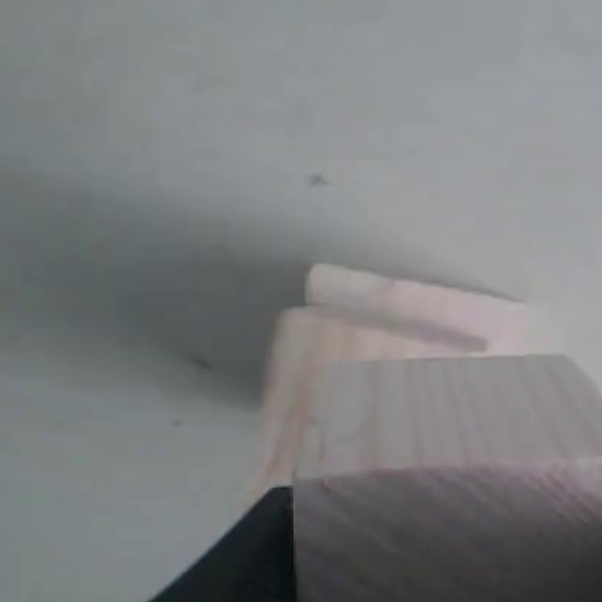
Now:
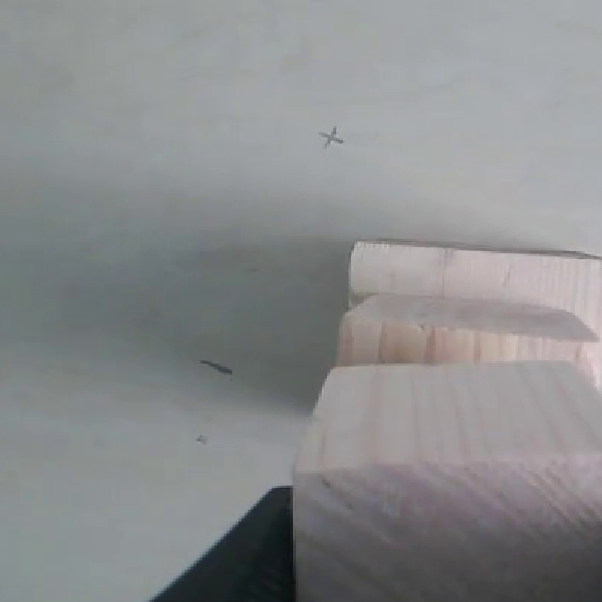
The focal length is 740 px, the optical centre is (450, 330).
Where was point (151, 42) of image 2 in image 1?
[176, 82]
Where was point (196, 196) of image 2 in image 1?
[195, 214]
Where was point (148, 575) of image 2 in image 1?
[104, 543]
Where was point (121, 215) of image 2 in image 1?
[129, 223]
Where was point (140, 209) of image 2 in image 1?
[146, 220]
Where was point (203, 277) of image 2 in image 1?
[192, 284]
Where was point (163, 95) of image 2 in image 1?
[180, 127]
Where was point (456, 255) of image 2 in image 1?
[398, 283]
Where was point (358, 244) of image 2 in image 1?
[316, 266]
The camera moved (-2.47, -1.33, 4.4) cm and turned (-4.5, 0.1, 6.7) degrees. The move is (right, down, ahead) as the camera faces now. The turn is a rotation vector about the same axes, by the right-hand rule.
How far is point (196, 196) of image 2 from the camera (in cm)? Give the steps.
In image 1: (195, 214)
Lens distortion: small
Without the rotation = (195, 214) rotated by (4.5, -0.1, -6.7) degrees = (175, 185)
Shift in x = 175 − 196 = -21 px
Pixels from centre = 175 − 450 = -275 px
Depth = (focal length × move right − pixels from centre × move ahead) / shift = (740 × (-2.47) − (-275) × 4.4) / (-21) = (-1827.8 − (-1210)) / (-21) = -617.8 / (-21) = 29.4 cm
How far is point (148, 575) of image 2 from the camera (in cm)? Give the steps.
In image 1: (104, 543)
Lens distortion: small
Without the rotation = (104, 543) rotated by (4.5, -0.1, -6.7) degrees = (133, 519)
Shift in y = 519 − 575 = -56 px
Pixels from centre = 519 − 330 = 189 px
Depth = (focal length × move down − pixels from centre × move ahead) / shift = (740 × (-1.33) − 189 × 4.4) / (-56) = (-984.2 − 831.6) / (-56) = -1815.8 / (-56) = 32.4 cm
